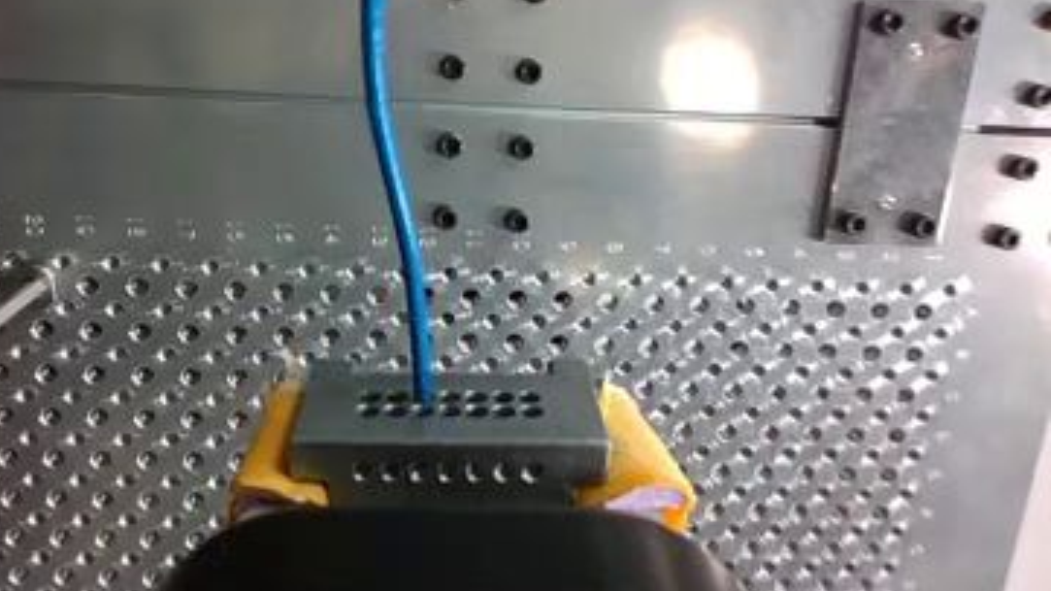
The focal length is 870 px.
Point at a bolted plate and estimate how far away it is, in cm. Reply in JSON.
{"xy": [895, 120], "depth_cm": 35.8}
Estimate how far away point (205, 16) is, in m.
0.337
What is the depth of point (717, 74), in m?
0.353
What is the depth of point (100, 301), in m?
0.368
